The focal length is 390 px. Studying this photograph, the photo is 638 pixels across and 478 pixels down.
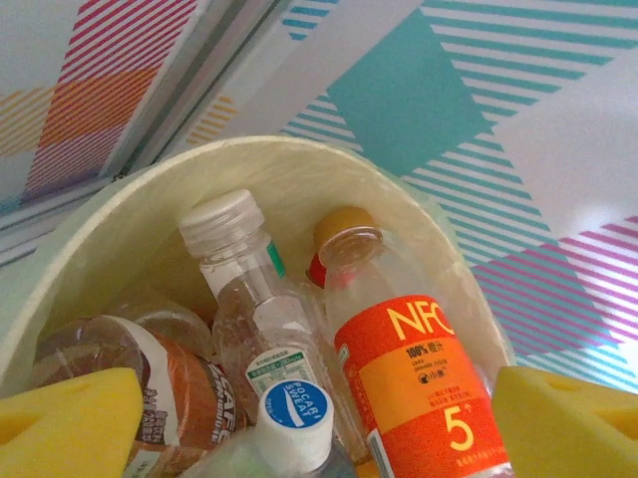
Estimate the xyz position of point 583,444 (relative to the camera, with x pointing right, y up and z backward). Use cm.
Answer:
(4.5, -3.4, -6.4)

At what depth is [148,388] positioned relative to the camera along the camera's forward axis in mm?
126

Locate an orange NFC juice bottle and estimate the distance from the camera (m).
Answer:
[414,388], 0.158 m

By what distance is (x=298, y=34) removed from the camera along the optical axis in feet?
0.944

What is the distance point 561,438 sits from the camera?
0.229 feet

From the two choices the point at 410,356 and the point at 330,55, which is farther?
the point at 330,55

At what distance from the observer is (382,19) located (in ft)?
0.828

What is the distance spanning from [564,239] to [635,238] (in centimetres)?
3.6

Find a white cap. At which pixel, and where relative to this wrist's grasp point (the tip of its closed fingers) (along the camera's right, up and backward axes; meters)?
[222,221], offset (-0.044, 0.044, -0.093)

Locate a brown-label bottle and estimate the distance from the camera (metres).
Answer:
(150, 378), 0.128 metres

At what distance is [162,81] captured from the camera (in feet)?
1.102

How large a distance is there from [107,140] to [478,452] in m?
0.399

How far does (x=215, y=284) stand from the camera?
194mm

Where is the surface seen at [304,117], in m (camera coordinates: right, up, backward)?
(-0.007, 0.101, -0.319)

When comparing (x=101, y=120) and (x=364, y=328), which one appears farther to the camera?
(x=101, y=120)

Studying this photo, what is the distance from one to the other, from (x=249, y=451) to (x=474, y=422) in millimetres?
86

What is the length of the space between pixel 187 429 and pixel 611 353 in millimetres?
289

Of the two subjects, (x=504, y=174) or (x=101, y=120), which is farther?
(x=101, y=120)

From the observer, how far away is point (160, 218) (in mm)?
164

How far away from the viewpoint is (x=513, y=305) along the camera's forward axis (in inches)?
11.68
